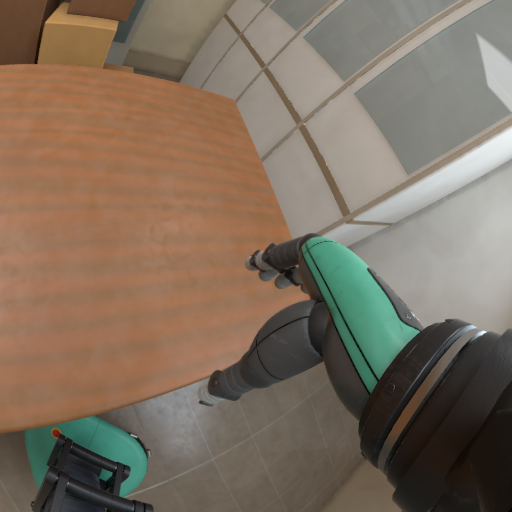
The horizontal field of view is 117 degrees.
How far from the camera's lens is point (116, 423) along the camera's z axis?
2.969 feet

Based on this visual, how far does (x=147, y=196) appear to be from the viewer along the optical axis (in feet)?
1.496

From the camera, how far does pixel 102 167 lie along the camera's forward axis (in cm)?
41.1

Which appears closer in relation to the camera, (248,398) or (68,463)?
(68,463)

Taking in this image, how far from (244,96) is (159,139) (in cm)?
124.7

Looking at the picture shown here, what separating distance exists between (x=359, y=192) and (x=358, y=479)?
2404 mm

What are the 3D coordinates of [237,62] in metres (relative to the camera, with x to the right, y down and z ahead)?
(-0.138, -1.447, 1.481)

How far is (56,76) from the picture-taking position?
38.0cm

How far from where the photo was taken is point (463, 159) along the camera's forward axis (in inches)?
26.12

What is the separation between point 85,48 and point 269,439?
285.2cm

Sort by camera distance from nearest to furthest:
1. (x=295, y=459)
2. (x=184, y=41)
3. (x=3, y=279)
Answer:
(x=3, y=279), (x=295, y=459), (x=184, y=41)

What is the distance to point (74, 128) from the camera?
0.389 meters

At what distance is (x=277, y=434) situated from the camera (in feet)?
4.614

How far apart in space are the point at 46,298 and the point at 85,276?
0.075 m

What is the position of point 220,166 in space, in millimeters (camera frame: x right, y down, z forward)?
(-93, -233, 620)

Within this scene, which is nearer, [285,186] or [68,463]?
[68,463]

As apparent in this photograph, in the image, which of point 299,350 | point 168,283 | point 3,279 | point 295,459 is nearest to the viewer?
point 299,350

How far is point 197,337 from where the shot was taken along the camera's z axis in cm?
41.6

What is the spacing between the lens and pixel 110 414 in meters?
0.909

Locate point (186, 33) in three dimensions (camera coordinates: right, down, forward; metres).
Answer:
(-0.696, -2.228, 1.738)

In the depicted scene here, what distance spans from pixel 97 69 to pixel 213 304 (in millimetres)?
726

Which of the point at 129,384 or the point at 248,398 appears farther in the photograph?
the point at 248,398

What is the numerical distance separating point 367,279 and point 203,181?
530 mm
